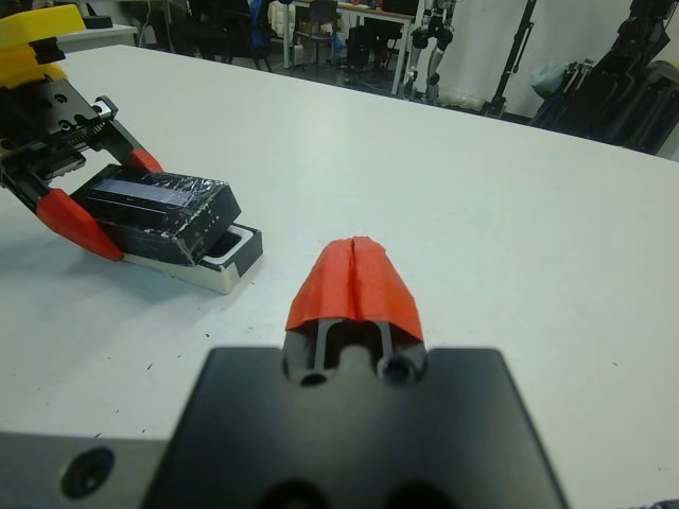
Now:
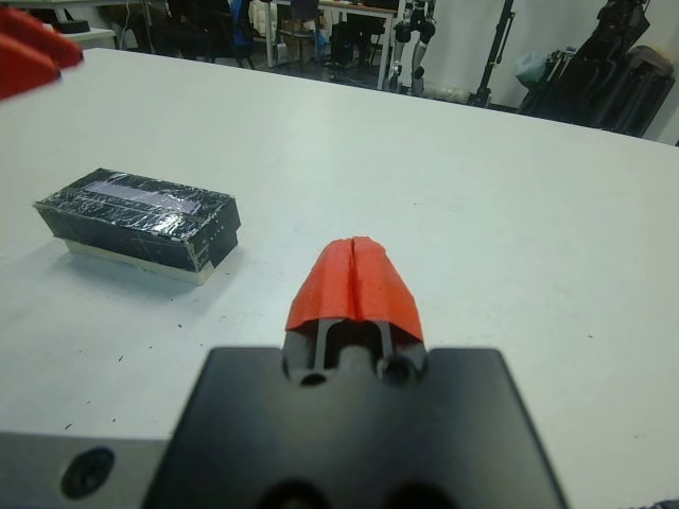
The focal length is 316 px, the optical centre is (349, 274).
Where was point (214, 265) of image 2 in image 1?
[240, 274]
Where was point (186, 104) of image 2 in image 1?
[208, 106]
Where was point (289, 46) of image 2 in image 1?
[305, 47]
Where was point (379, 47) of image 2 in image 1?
[395, 52]
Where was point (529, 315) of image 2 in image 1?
[554, 339]
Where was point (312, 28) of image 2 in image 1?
[329, 30]
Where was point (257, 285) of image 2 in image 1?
[281, 296]
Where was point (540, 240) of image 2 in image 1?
[563, 260]
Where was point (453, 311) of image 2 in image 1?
[477, 331]
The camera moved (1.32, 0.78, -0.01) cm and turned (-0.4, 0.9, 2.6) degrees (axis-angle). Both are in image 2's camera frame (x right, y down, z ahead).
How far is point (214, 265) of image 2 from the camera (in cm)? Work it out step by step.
In image 1: (240, 274)
Lens distortion: small
Corrected for the turn = (240, 274) rotated by (0.4, -0.9, -2.6) degrees = (234, 277)
Parallax in x = 234 - 214 = 20 px
Pixels from centre = 234 - 349 = -115 px
Depth = (focal length * move right - pixels from centre * move ahead) / parallax = (316 * 1.32 - (-115) * (-0.01)) / 20 = (417.12 - 1.15) / 20 = 415.97 / 20 = 20.8 cm
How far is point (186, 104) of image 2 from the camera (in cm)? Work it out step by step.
In image 1: (208, 106)
Lens distortion: small
Corrected for the turn = (208, 106) rotated by (0.4, -0.9, -2.6) degrees = (194, 109)
Parallax in x = 194 - 186 = 8 px, too small to triangulate
Estimated depth: about 46.0 cm
